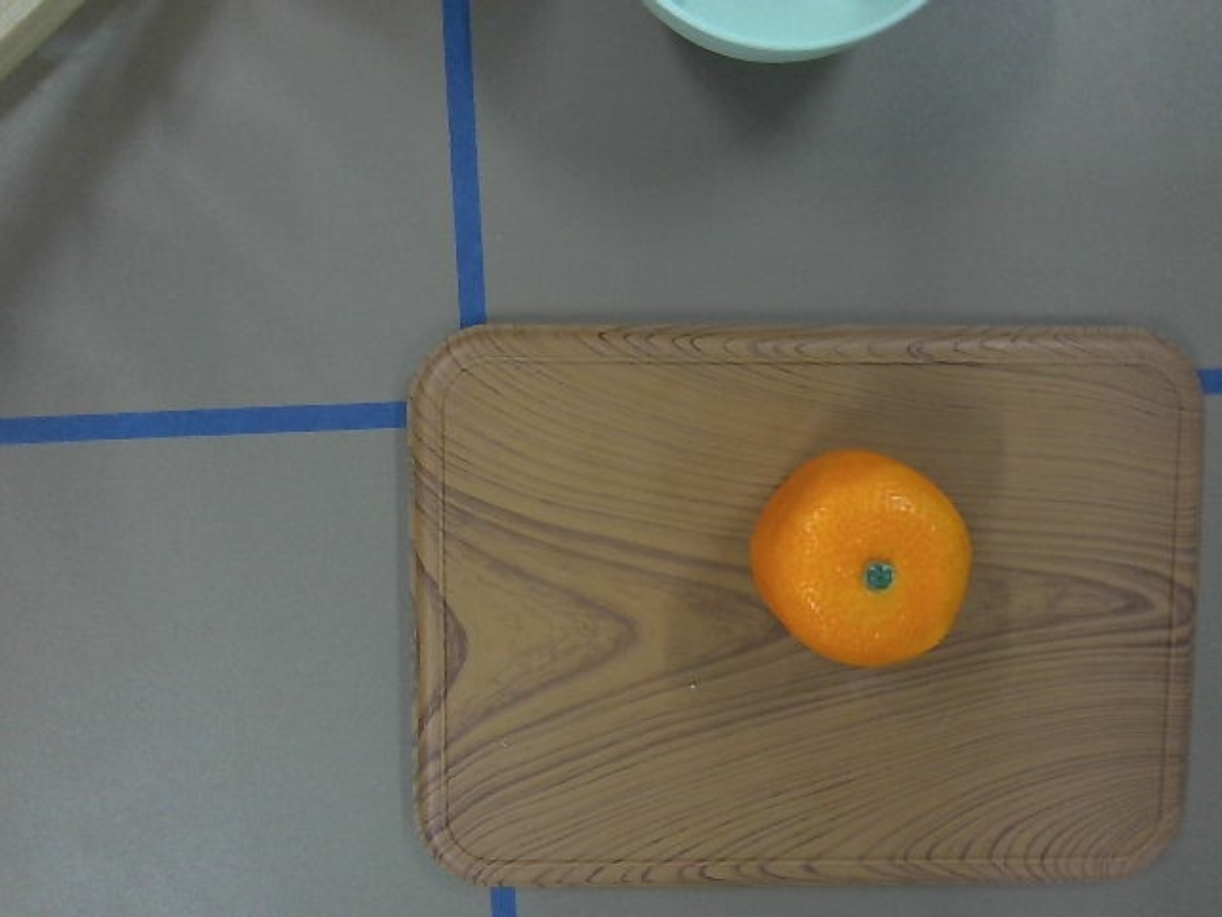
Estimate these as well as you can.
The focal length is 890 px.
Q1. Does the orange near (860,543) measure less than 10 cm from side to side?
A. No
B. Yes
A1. B.

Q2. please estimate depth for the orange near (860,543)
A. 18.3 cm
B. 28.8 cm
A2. B.

